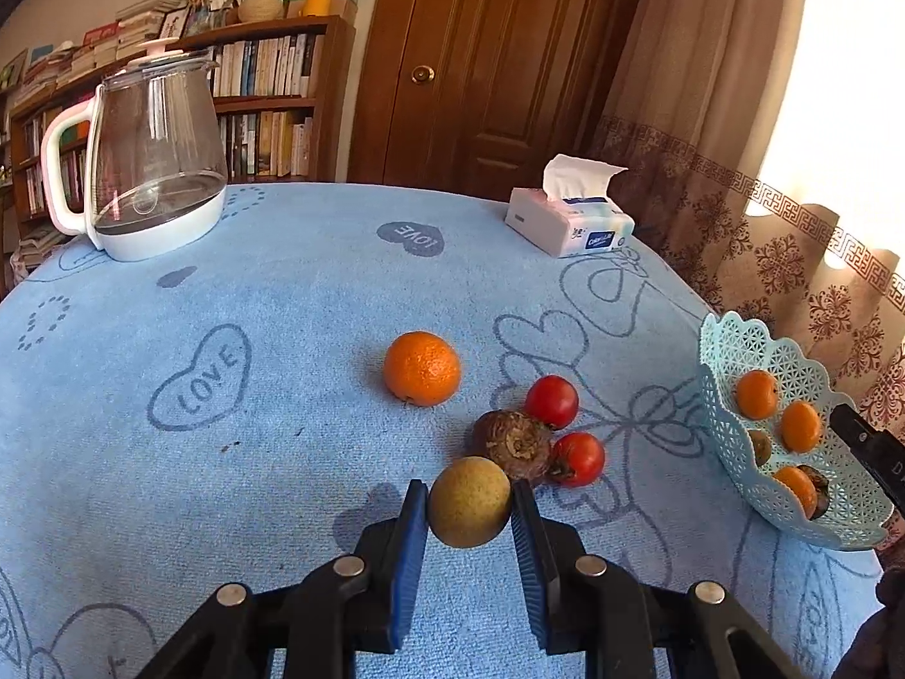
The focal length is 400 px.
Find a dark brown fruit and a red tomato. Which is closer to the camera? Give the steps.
Dark brown fruit: at (514, 440), depth: about 17.9 cm
Red tomato: at (553, 402), depth: about 20.2 cm
Compare the depths: 17.9 < 20.2
Answer: dark brown fruit
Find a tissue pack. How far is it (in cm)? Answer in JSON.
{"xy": [571, 216], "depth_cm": 36.1}
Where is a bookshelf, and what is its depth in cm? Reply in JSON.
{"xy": [325, 106], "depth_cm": 87.2}
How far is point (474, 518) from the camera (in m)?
0.108
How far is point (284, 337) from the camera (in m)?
0.220
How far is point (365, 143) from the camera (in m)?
1.115
